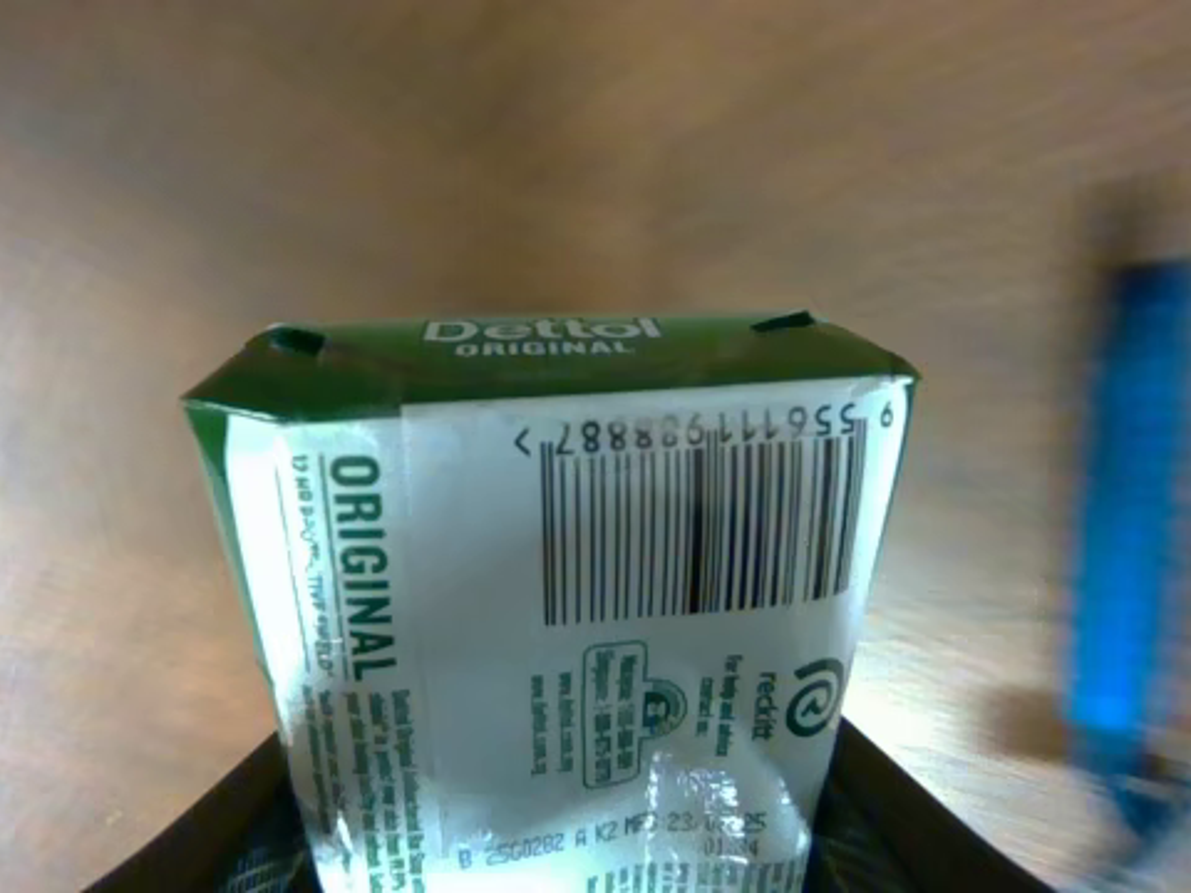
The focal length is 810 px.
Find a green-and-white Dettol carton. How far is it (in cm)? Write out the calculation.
Location: (552, 507)
Edge pixels: (249, 607), (864, 600)
Size in the image = sqrt((864 - 249)^2 + (607 - 600)^2) = 615 px
Actual size ≈ 4.9 cm
Depth = focal length * actual size / size in the image = 810 * 4.9 / 615 = 6.5 cm
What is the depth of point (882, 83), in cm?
11.6
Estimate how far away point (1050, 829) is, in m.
0.168
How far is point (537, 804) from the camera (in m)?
0.069
